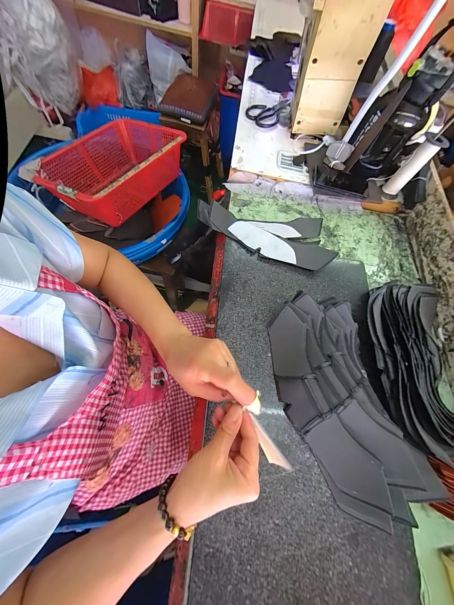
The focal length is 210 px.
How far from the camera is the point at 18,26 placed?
1075 mm

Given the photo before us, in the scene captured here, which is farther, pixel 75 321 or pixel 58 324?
pixel 75 321

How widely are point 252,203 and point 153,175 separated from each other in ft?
1.166

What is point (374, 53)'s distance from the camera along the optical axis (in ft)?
1.742

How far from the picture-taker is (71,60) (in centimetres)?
132.1

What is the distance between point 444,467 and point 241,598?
377 millimetres

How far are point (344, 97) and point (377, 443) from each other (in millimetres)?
800

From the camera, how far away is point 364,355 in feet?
1.430

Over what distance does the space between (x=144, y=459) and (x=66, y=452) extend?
227mm

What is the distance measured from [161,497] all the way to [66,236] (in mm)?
313

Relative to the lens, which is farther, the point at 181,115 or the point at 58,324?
the point at 181,115

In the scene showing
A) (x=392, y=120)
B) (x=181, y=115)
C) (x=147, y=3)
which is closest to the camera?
(x=392, y=120)

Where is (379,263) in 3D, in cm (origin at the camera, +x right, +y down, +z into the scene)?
(40.1, -10.3, 56.4)

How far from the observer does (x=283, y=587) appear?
29.2 centimetres

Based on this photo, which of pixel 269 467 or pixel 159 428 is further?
pixel 159 428

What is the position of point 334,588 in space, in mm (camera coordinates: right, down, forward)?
(148, 396, 297)

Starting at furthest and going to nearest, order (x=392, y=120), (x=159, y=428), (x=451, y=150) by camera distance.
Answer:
(x=451, y=150) > (x=392, y=120) > (x=159, y=428)

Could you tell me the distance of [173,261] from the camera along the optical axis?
65.2 centimetres

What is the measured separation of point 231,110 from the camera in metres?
1.289

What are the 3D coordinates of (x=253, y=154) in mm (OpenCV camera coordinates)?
(75, -421, 609)

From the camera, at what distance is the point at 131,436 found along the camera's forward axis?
0.367 metres

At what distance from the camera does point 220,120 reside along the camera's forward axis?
1.379 meters

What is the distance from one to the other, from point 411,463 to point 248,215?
1.844ft
